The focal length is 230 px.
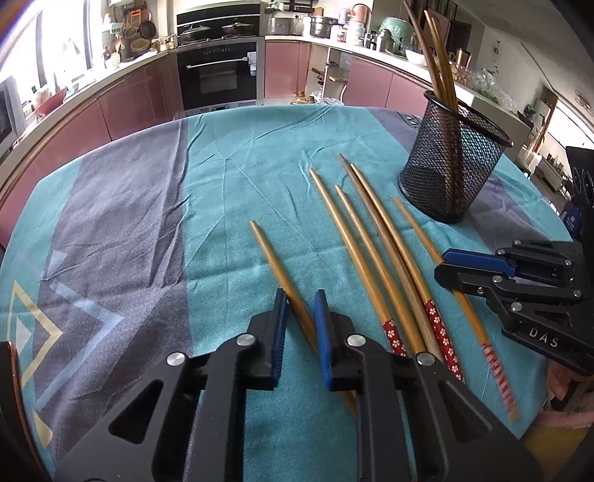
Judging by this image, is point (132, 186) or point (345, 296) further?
point (132, 186)

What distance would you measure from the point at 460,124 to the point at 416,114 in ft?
2.504

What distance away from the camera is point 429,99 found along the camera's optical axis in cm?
12.9

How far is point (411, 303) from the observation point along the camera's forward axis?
12.8 cm

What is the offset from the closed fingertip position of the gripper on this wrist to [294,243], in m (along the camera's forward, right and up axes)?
(0.021, -0.003, 0.032)

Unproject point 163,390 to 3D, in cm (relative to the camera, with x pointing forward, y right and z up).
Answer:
(4.8, -4.0, -4.5)

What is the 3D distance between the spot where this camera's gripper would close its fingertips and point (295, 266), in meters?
0.021

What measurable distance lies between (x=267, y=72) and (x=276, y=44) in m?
0.310

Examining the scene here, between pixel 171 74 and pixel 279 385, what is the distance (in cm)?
235.3

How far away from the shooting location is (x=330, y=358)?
0.071 metres

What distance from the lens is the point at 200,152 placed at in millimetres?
210

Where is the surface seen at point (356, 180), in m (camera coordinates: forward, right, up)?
(0.197, 0.052, 0.053)

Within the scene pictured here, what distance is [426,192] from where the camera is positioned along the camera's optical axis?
0.570 feet

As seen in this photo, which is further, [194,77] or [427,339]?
[194,77]

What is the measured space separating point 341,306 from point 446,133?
0.479 ft

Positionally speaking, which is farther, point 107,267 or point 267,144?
point 267,144

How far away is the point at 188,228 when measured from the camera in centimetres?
15.1

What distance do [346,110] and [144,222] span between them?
11.28 inches

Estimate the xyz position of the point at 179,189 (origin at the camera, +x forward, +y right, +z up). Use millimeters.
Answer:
(175, -103, 44)

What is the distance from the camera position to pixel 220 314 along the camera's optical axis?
11.8cm

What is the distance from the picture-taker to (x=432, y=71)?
134mm

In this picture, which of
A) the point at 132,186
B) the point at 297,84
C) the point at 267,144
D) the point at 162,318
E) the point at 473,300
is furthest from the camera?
the point at 297,84

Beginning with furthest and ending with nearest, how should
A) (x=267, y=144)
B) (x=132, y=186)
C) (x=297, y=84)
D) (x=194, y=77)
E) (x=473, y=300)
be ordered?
(x=297, y=84)
(x=194, y=77)
(x=267, y=144)
(x=132, y=186)
(x=473, y=300)

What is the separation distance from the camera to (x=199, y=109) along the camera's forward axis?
1.837 metres

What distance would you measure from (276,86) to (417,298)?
2.371 m

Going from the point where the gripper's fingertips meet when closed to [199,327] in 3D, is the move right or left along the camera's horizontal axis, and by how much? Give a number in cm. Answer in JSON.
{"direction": "left", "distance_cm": 5.5}

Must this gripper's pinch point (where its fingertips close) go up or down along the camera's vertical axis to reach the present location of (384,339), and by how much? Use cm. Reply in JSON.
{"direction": "down", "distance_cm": 2.2}
